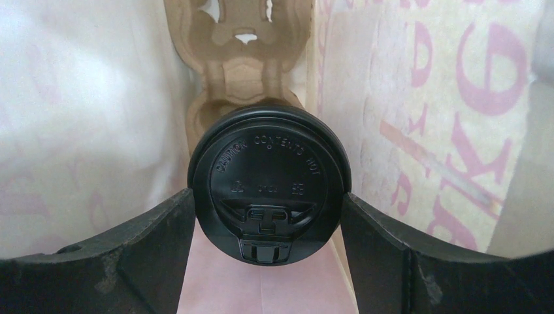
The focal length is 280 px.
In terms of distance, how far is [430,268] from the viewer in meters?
0.062

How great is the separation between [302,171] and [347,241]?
0.038m

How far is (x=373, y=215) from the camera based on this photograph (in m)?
0.104

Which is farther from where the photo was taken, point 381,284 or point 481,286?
point 381,284

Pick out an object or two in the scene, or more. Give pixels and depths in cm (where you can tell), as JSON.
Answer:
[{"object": "black lidded cup", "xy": [269, 184], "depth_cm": 13.8}, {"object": "brown pulp tray", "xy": [242, 72]}]

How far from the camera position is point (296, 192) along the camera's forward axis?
0.138 metres

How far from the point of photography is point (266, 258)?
0.492 ft

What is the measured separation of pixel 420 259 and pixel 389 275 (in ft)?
0.068

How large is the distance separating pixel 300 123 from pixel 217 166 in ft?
0.149

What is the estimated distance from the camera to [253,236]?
146 millimetres

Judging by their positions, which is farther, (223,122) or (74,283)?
(223,122)

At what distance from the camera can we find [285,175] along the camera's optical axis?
0.137 meters

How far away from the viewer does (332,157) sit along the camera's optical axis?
13.3cm

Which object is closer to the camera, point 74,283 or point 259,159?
point 74,283

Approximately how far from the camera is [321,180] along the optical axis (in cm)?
13.6

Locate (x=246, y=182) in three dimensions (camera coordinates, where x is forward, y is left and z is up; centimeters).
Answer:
(13.9, 1.3, -1.1)

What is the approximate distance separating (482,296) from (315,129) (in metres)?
0.093

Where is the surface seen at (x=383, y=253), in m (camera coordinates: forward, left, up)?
(0.088, -0.034, -0.029)
